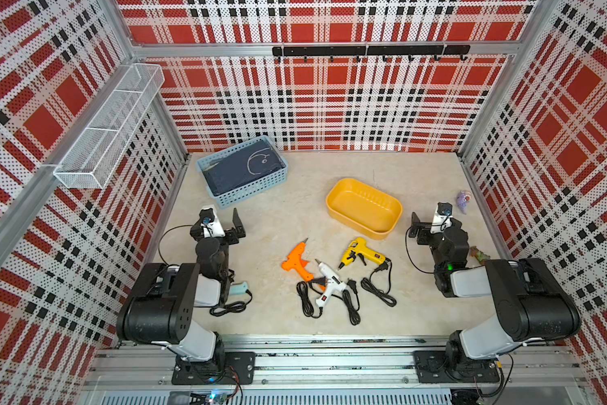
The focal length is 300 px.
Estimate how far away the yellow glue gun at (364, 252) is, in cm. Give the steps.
Opposite edges: (362, 237), (365, 267)
Real span ≈ 9.3 cm
Span in pixels = √((365 − 362)² + (267 − 237)²) = 30 px
Depth = focal length × real span ÷ span in pixels = 300 × 9.3 ÷ 30 = 93.0 cm
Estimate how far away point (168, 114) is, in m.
1.11
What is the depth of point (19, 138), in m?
0.58
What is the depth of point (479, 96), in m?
1.07
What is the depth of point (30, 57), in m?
0.60
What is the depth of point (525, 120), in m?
0.93
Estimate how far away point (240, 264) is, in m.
0.93
